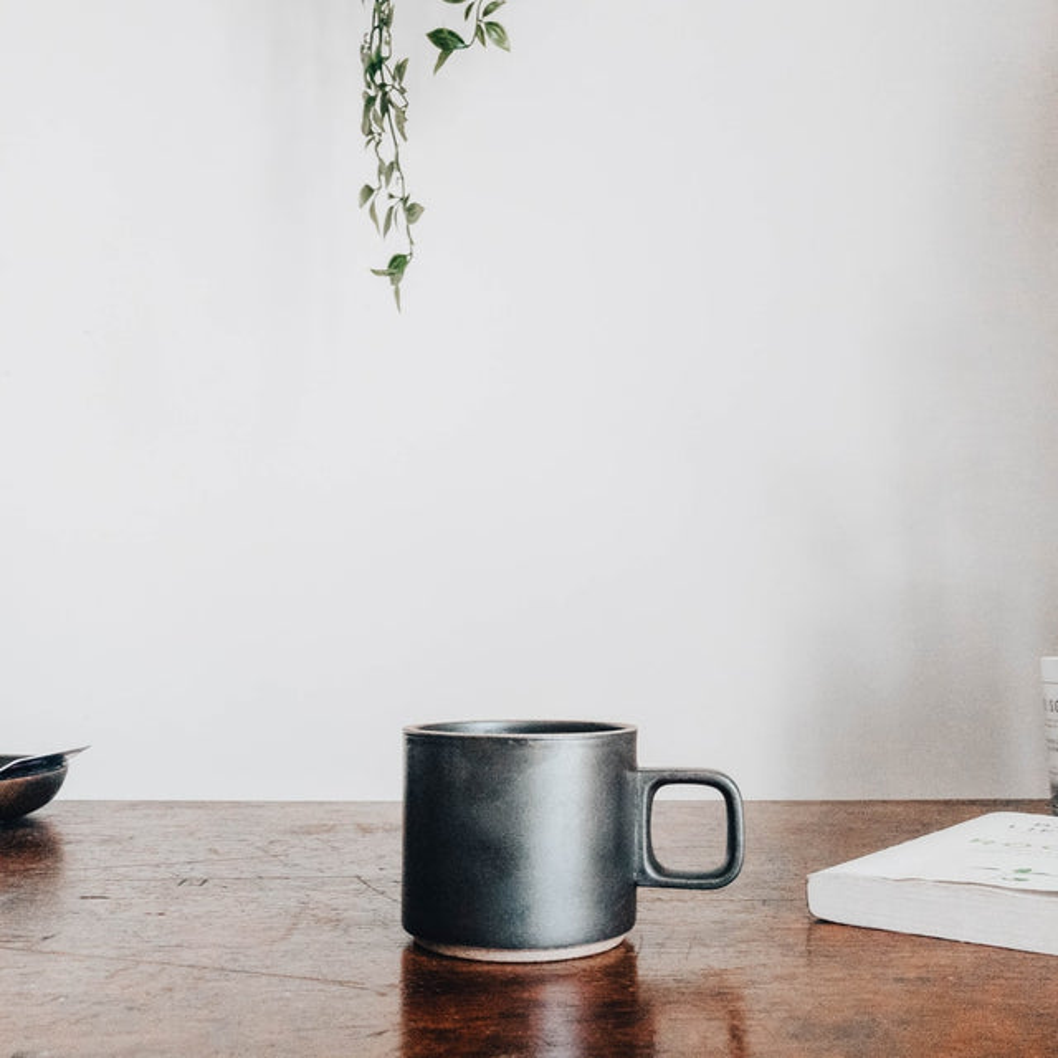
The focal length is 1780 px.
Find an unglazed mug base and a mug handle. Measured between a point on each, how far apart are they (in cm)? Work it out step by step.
Unglazed mug base: pixel (519, 951), depth ≈ 61.9 cm
Mug handle: pixel (645, 835), depth ≈ 64.4 cm
Offset in the image plane ≈ 5.8 cm
Depth offset = 64.4 - 61.9 = 2.5 cm
Straight-line distance = sqrt(offset in the image plane^2 + depth offset^2) = sqrt(5.8^2 + 2.5^2) = 6.3 cm
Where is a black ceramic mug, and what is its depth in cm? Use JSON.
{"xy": [536, 837], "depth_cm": 61.6}
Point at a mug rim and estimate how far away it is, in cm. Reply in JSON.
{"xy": [519, 729], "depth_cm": 68.0}
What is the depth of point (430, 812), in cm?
62.6
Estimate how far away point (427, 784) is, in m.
0.628
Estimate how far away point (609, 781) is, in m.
0.633
